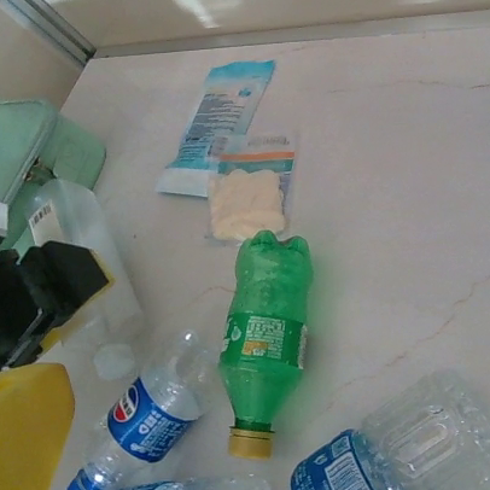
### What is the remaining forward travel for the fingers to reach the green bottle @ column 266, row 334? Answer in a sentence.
Along where the gripper points, the separation between its tips and the green bottle @ column 266, row 334 is 7.4 in.

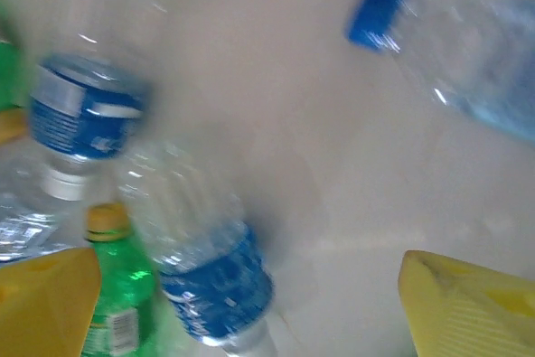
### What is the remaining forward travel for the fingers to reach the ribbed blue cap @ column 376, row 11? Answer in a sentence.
Along where the gripper points, the separation between its tips and the ribbed blue cap @ column 376, row 11 is 3.8 in.

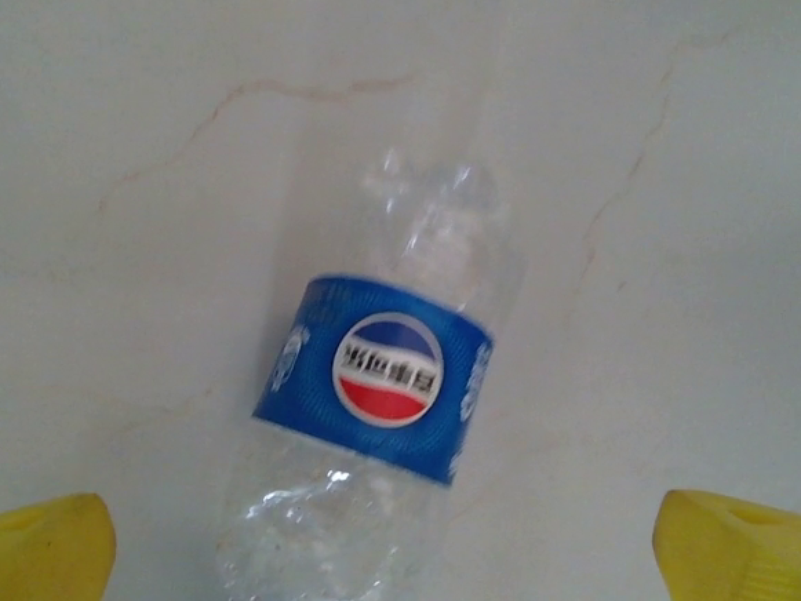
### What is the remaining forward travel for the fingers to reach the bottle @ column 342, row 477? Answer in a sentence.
Along where the gripper points, the separation between its tips and the bottle @ column 342, row 477 is 0.9 in.

